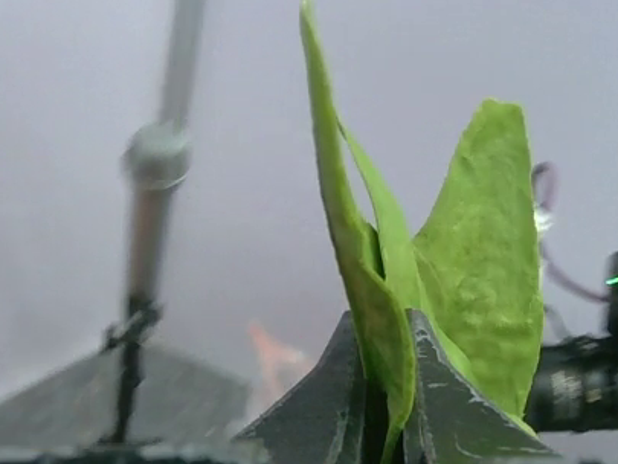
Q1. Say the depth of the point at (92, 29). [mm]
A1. 821 mm

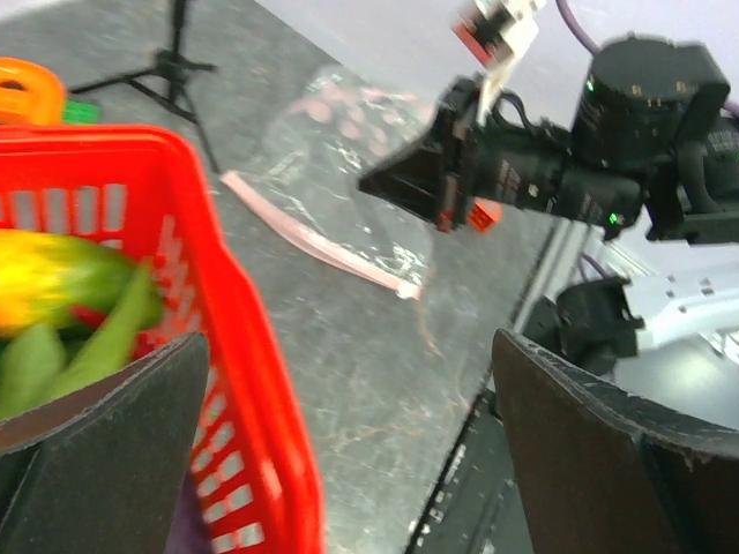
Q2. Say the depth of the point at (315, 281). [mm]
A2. 553 mm

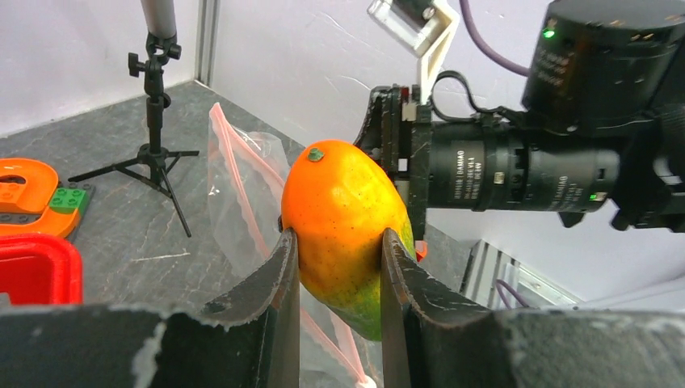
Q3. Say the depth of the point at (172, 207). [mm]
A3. 520 mm

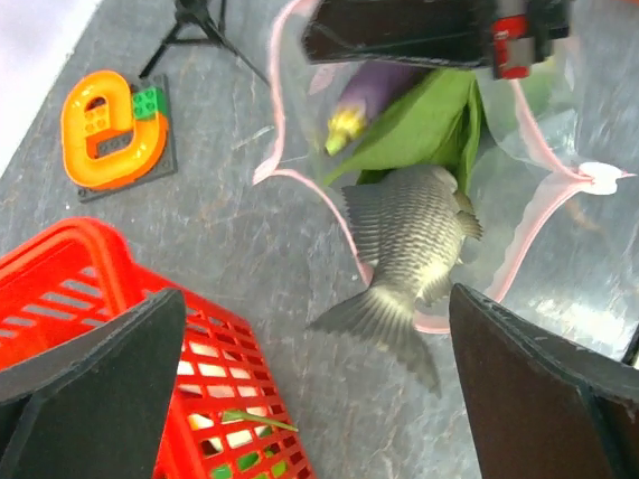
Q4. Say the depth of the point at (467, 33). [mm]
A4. 158 mm

